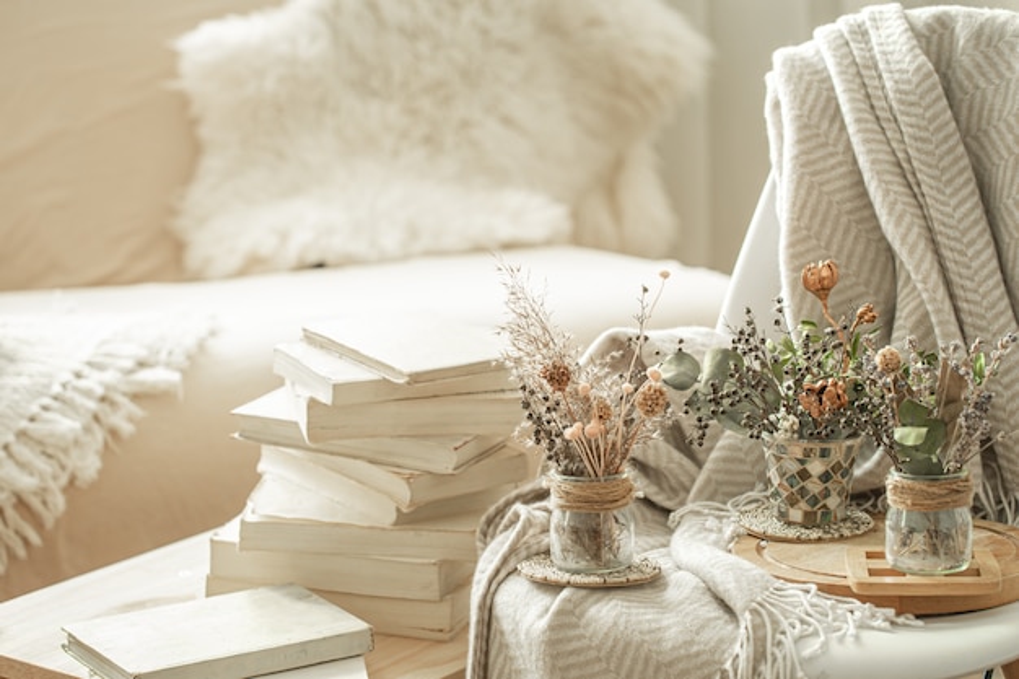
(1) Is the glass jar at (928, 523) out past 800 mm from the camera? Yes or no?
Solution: yes
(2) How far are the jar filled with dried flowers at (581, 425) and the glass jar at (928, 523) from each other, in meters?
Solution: Roughly 0.271 m in a straight line.
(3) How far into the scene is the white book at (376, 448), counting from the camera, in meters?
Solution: Estimated at 1.808 m.
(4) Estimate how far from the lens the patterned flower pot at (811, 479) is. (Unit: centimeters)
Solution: 167.5 cm or so.
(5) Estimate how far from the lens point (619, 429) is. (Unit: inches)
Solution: Looks like 64.3 in.
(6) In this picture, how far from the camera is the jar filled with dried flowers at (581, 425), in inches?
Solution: 63.4 in or so.
